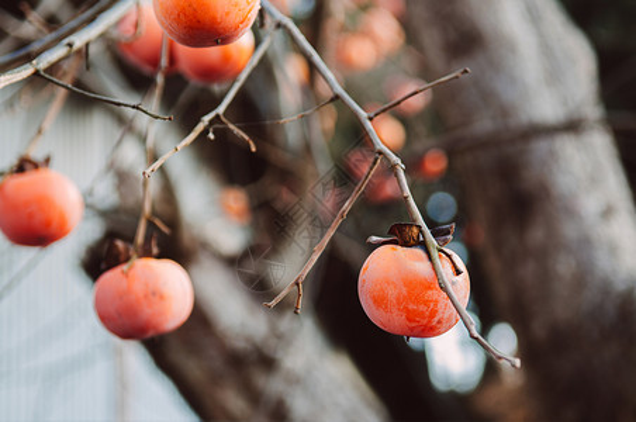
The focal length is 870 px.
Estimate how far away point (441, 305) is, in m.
0.529
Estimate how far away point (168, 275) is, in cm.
67.0
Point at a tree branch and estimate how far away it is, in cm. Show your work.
Pixel: (325, 239)
Opposite edges: (272, 307), (380, 155)
Size in pixels = √((380 - 272)² + (307 - 155)²) = 186 px
True size ≈ 11.1 cm
Distance = focal length × true size / size in pixels = 870 × 11.1 / 186 = 51.9 cm
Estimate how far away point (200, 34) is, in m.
0.540
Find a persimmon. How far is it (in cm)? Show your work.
Pixel: (411, 291)
Opposite edges: (359, 277), (466, 304)
Size in pixels = √((466 - 359)² + (304 - 277)²) = 110 px
True size ≈ 6.8 cm
Distance = focal length × true size / size in pixels = 870 × 6.8 / 110 = 53.8 cm
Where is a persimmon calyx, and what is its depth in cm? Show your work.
Pixel: (414, 235)
Opposite edges: (367, 238), (453, 232)
Size in pixels = √((453 - 367)² + (238 - 232)²) = 86 px
True size ≈ 5.4 cm
Distance = focal length × true size / size in pixels = 870 × 5.4 / 86 = 54.6 cm
